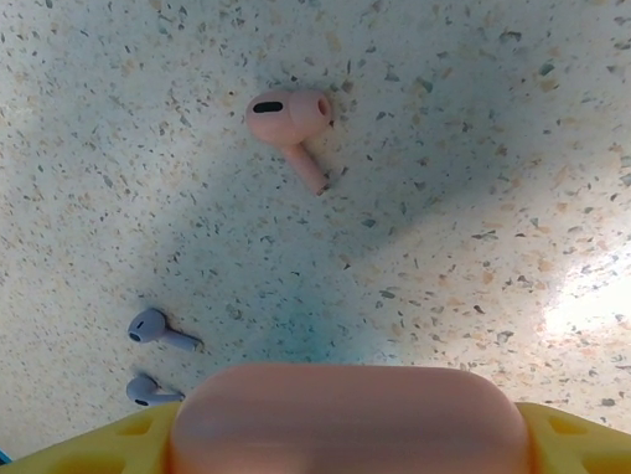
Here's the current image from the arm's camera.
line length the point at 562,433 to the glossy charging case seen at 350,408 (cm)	4
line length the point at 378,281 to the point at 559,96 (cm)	8
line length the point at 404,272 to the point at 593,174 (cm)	6
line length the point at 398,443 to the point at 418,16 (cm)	9
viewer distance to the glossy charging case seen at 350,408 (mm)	74
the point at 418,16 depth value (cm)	11
